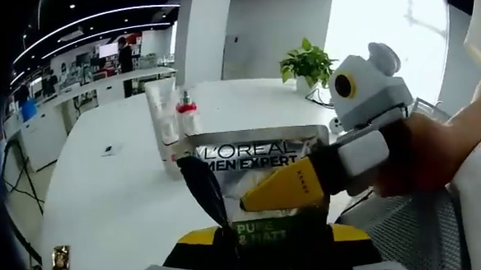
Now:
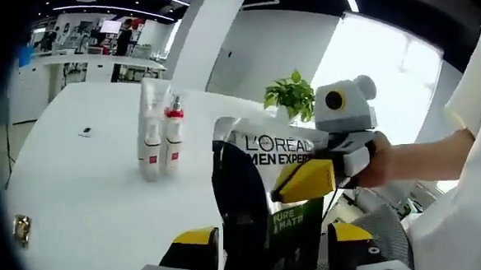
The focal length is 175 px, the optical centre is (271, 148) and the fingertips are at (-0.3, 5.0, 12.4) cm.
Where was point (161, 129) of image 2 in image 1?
[177, 126]
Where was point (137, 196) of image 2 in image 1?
[166, 197]
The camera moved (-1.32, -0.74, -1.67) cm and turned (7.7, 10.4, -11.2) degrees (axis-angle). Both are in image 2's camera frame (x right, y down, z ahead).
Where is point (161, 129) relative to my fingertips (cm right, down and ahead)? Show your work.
In image 1: (177, 126)
Lens distortion: too large to triangulate
Depth by eye: about 27.1 cm
Right of the camera: about -19.9 cm
Down from the camera: about -3.5 cm
Offset = (right, down, depth) - fingertips = (-19.9, -3.5, 27.1) - (-0.3, 5.0, 12.4) = (-19.6, -8.5, 14.7) cm
Would the fingertips close on that exact spot? no
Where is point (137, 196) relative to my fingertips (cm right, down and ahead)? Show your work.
In image 1: (166, 197)
Lens distortion: too large to triangulate
Depth by eye: about 22.7 cm
Right of the camera: about -23.2 cm
Down from the camera: about 8.2 cm
Offset = (right, down, depth) - fingertips = (-23.2, 8.2, 22.7) - (-0.3, 5.0, 12.4) = (-22.9, 3.2, 10.3) cm
Would the fingertips close on that exact spot? no
